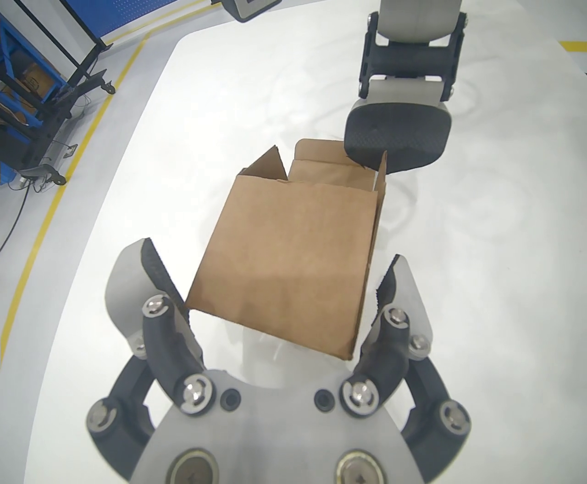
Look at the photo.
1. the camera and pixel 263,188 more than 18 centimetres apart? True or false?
false
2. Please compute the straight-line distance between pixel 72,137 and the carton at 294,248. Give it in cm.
254.2 centimetres or so.
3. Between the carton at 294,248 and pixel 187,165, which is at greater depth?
Pixel 187,165, by depth.
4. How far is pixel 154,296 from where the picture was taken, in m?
It's roughly 0.082 metres from the lens.
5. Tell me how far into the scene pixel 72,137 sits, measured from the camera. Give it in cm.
170.9 centimetres from the camera.
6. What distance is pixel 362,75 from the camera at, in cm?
It's 12.2 centimetres away.
